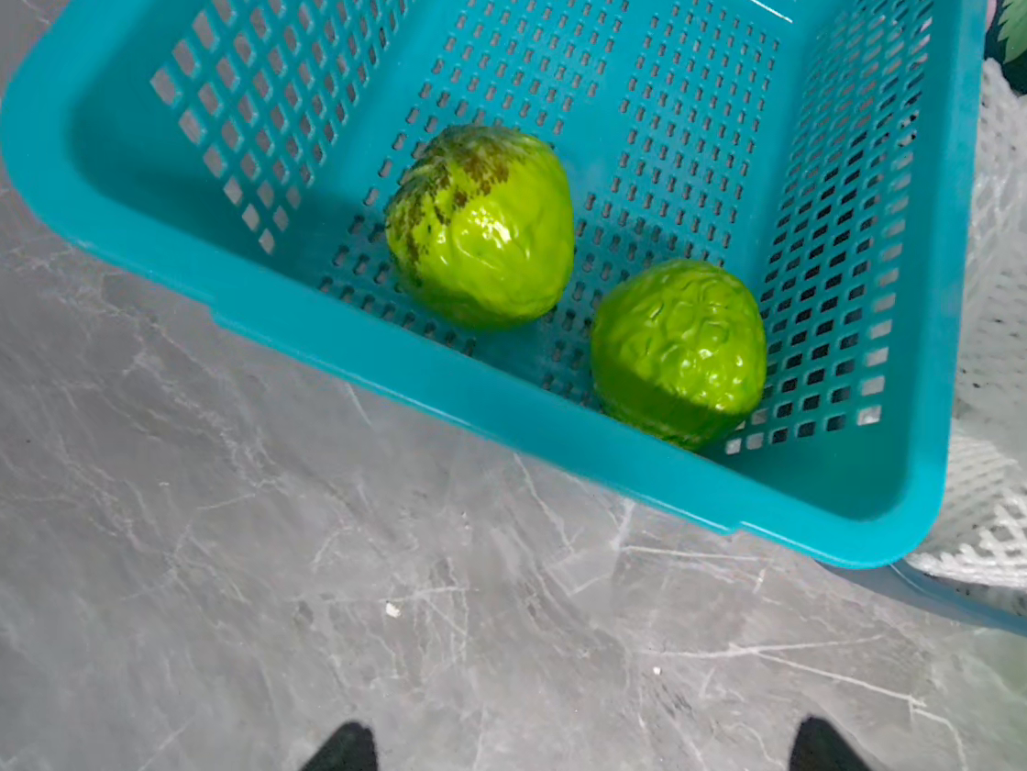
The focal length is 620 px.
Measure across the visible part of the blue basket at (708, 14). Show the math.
Physical size ~ 27.6 cm
Opposite edges: (2, 136), (967, 210)
Size in the image = sqrt((967 - 2)**2 + (210 - 136)**2) = 968 px
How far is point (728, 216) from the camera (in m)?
0.319
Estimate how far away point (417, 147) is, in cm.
28.6
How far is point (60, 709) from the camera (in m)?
0.197
